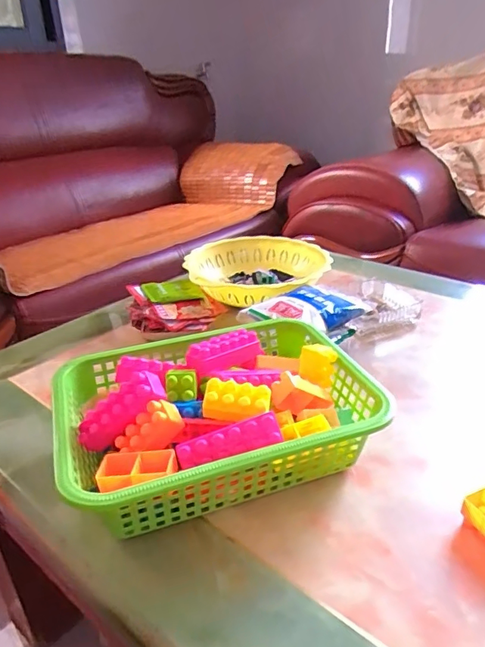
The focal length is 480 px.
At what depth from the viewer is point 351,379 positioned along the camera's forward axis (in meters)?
0.49

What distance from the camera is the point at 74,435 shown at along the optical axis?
0.44 metres

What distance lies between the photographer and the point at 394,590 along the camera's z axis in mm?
362

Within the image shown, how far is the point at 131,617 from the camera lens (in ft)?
1.17

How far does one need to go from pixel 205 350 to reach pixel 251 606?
0.24 metres

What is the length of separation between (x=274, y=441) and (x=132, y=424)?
5.18 inches

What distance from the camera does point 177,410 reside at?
0.45 metres

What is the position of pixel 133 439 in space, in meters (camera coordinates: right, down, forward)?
(-0.096, 0.103, 0.422)

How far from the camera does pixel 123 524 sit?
38.9cm

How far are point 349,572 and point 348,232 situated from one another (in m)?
1.20

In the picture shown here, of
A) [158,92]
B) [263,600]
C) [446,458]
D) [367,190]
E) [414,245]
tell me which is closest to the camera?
[263,600]

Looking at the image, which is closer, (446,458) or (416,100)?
(446,458)

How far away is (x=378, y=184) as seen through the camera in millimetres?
1547

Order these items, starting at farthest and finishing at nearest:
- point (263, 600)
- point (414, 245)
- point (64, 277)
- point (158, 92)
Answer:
point (158, 92) > point (414, 245) > point (64, 277) > point (263, 600)

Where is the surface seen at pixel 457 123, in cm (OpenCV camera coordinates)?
(80.2, -74.7, 178.0)

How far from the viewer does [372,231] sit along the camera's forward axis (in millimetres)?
1420

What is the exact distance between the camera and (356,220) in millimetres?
1445

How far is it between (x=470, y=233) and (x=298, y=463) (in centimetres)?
118.0

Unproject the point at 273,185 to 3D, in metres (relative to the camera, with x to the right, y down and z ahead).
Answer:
(0.109, -0.481, 1.662)

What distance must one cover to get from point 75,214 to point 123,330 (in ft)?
3.51

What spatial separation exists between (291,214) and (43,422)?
1265mm

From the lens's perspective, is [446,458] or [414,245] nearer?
[446,458]

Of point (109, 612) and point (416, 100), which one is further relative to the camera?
point (416, 100)
